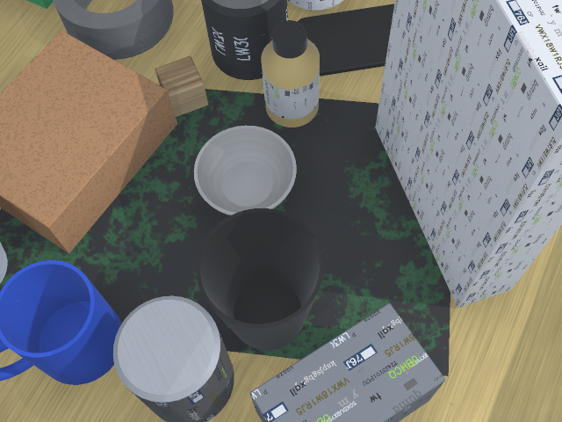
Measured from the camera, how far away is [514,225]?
46.1 centimetres

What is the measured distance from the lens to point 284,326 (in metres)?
0.509

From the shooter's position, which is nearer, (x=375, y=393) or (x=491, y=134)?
(x=491, y=134)

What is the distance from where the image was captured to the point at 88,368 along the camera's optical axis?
1.859 ft

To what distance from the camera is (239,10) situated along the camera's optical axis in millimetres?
627

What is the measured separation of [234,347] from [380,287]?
135 millimetres

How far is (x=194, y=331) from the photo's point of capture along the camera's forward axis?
0.497m

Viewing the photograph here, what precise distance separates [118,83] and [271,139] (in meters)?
0.147

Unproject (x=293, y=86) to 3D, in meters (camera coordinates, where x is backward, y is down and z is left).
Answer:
(-0.632, -0.109, -0.011)

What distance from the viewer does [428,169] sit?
0.575 metres

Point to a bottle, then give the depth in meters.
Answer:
(291, 76), 0.623 meters

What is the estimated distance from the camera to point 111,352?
1.911 ft

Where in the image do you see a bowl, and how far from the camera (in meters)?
[245, 170], 0.670 meters

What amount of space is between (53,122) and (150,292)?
172mm

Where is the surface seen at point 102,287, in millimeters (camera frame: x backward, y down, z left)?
(-630, 66, 156)

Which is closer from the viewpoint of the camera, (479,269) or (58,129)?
(479,269)

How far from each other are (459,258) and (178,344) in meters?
0.228

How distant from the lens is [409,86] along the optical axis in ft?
1.828

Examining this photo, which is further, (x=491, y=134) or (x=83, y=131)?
(x=83, y=131)
